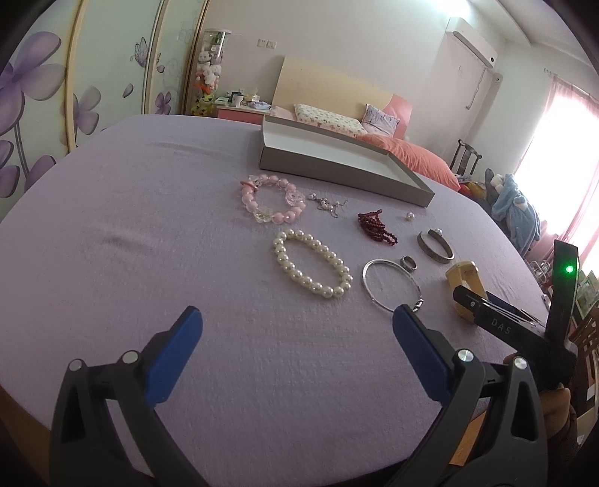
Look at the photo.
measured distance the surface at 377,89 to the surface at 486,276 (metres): 2.361
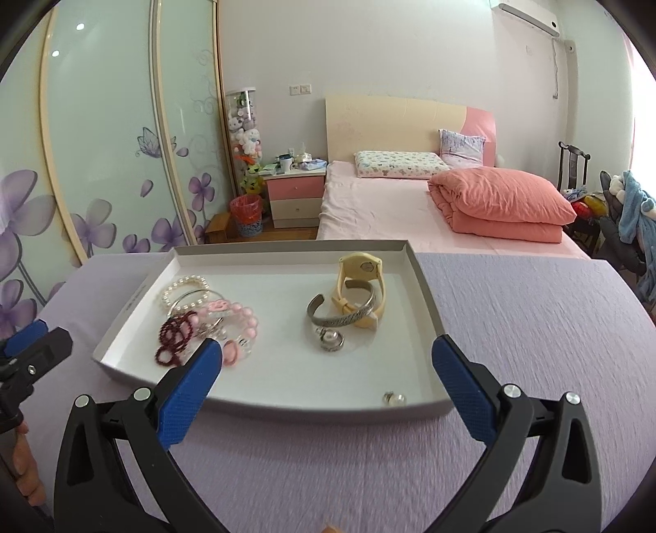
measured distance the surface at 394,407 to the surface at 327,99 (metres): 2.091
